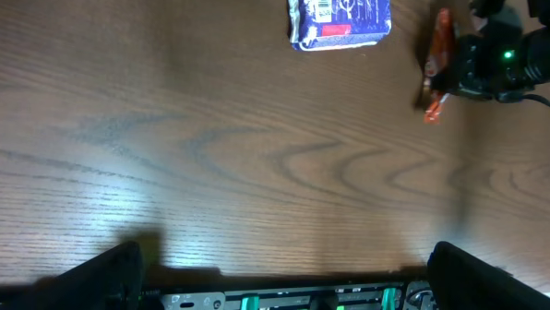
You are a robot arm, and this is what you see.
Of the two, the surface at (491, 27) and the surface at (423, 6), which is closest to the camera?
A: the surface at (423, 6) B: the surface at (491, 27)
B
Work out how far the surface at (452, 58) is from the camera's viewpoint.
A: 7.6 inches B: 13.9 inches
B
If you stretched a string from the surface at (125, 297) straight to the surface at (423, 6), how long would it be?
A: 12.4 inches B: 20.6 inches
B
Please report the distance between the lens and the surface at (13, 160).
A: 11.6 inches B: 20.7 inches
A
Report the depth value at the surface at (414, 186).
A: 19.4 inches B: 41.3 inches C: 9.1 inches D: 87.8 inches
A
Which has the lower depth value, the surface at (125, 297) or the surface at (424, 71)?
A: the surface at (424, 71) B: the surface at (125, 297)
B
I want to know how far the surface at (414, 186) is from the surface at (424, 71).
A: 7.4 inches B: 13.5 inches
A
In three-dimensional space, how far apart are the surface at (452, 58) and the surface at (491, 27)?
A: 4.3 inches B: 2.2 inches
B
